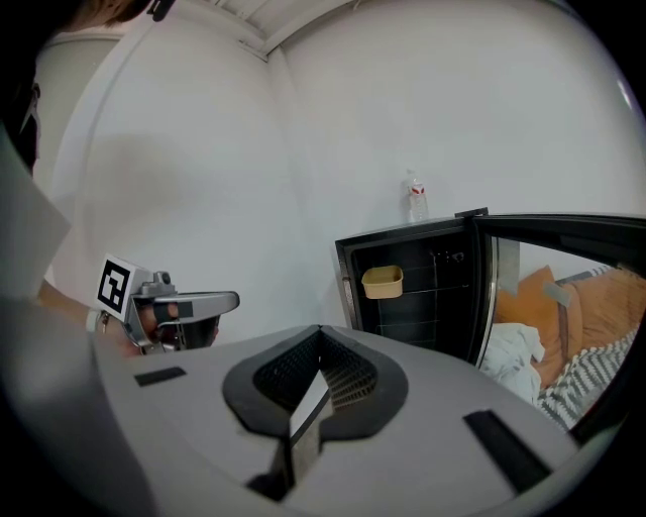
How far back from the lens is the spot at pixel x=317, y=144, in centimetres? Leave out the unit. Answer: 74.3
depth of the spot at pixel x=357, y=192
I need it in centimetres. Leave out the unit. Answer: 70.8
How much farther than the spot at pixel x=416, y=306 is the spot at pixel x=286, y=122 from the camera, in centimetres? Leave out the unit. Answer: 15.7
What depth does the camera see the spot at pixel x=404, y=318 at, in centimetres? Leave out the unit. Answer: 66.9
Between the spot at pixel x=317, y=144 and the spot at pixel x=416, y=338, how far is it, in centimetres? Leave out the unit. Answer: 116.7
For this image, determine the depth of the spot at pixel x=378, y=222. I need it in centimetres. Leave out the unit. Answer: 69.7
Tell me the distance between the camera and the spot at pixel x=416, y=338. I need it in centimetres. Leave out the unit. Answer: 65.8
